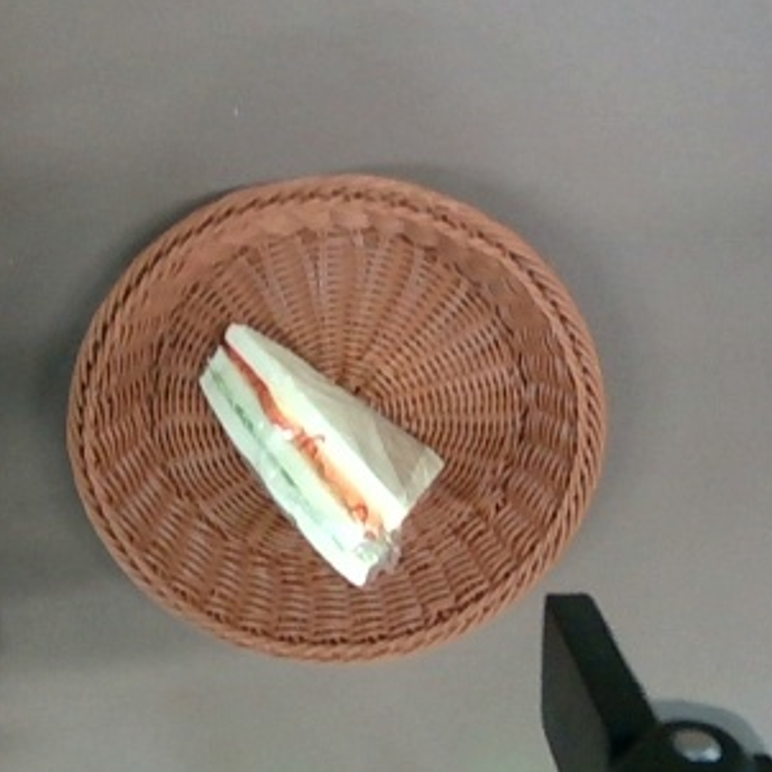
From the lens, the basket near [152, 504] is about 57.5 centimeters away.
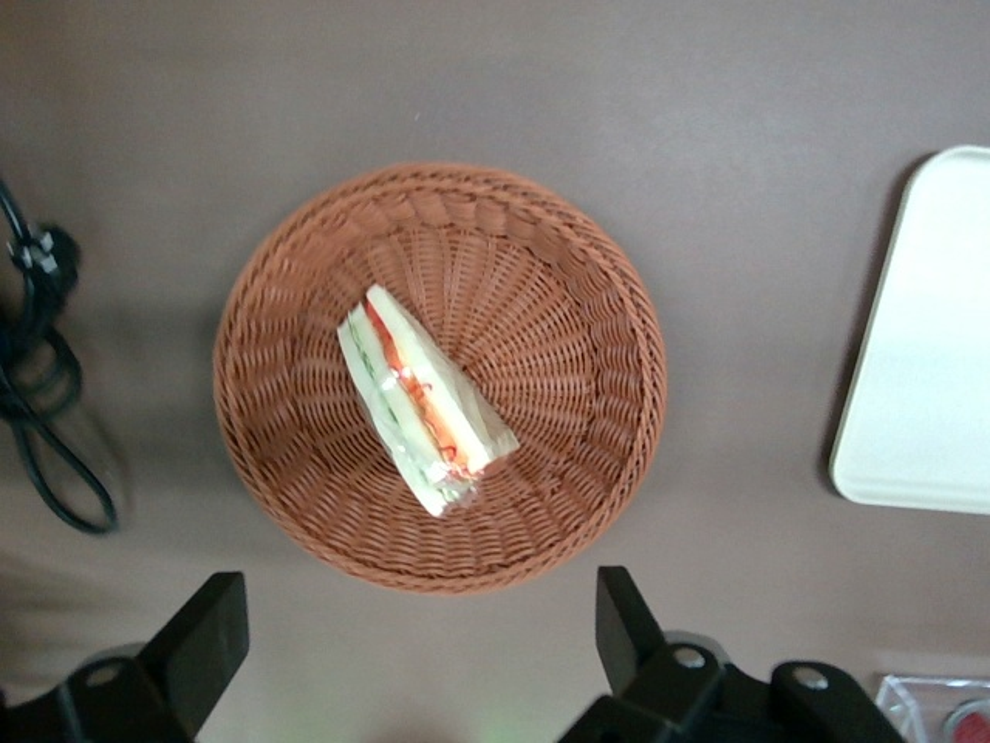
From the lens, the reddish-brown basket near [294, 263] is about 37.6 centimeters away.
